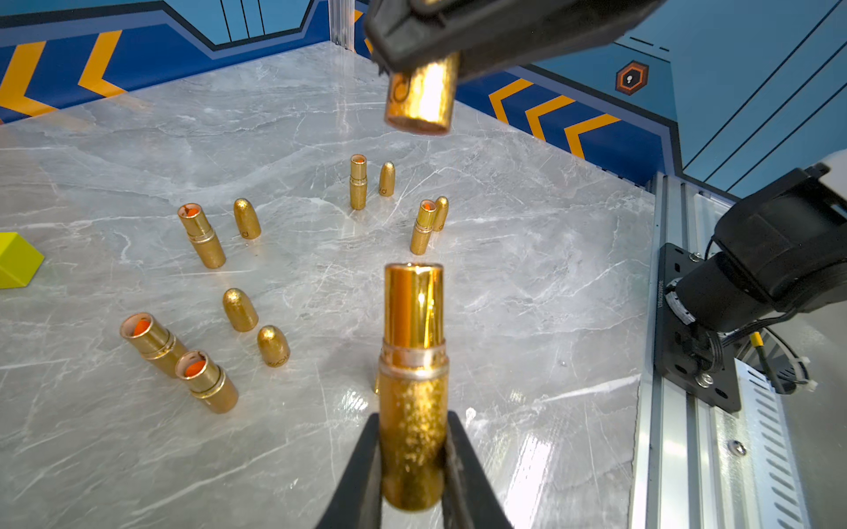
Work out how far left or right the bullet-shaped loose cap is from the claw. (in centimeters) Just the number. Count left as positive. 15.8
